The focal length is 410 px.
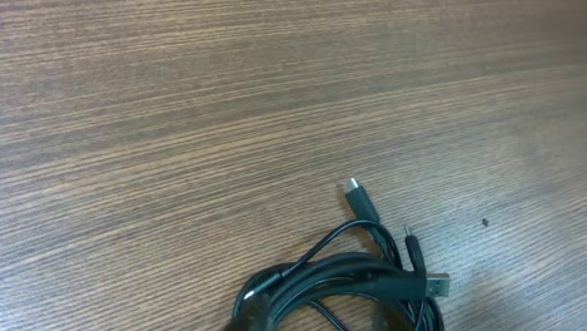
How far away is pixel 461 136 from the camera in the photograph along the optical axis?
28.0 centimetres

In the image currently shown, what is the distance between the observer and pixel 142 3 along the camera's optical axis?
0.839ft

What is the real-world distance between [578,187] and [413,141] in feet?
0.467

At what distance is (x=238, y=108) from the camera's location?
245mm

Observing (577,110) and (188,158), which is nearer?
(188,158)

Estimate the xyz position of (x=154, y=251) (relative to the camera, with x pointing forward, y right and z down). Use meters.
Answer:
(0.205, -0.068, 0.042)

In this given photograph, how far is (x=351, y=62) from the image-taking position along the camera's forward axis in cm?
28.0

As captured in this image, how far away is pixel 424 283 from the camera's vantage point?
203mm

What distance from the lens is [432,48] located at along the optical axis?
0.999ft

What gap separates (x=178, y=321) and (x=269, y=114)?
124 millimetres

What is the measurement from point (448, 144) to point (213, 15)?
0.584 feet

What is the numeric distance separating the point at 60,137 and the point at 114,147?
0.026 m

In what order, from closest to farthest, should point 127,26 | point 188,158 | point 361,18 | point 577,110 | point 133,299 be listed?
1. point 133,299
2. point 188,158
3. point 127,26
4. point 361,18
5. point 577,110

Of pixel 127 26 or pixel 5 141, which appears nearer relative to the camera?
pixel 5 141

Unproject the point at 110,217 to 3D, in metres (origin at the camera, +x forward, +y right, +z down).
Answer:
(0.206, -0.089, 0.026)

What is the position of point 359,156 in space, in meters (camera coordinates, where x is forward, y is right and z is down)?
(0.254, 0.042, -0.006)

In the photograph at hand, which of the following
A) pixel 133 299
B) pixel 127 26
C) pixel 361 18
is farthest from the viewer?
pixel 361 18

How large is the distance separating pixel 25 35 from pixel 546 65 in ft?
1.233

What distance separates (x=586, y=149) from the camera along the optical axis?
308 millimetres

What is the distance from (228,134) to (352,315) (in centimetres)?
12.2

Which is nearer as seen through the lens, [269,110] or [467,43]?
[269,110]

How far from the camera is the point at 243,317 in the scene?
8.1cm

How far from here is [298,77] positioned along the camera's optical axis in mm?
264
